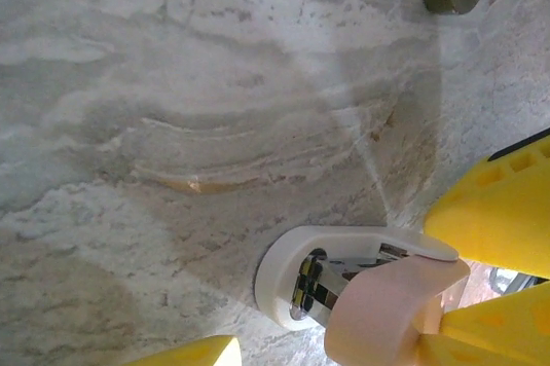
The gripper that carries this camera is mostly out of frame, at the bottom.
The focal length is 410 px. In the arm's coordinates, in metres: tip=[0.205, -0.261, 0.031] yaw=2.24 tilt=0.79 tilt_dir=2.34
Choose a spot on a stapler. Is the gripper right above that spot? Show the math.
Stapler: at (389, 324)
Where the gripper would land: (326, 358)
Offset right in the image ≈ 0.006 m
Offset up in the image ≈ 0.011 m
Image right, in the arm's axes = (cos(yaw), sin(yaw)) = (cos(2.24), sin(2.24)) = (-0.620, 0.784)
Image up, in the arm's axes = (-sin(yaw), cos(yaw)) = (-0.784, -0.620)
Move = offset right × image right + offset up × image up = 0.006 × (-0.620, 0.784) + 0.011 × (-0.784, -0.620) = (-0.012, -0.002) m
New position = tip + move = (0.205, -0.261) + (-0.012, -0.002) = (0.193, -0.263) m
Length of the move = √((-0.012)² + (-0.002)²) = 0.012 m
Lined up (within 0.02 m)? 0.012 < 0.02, so yes
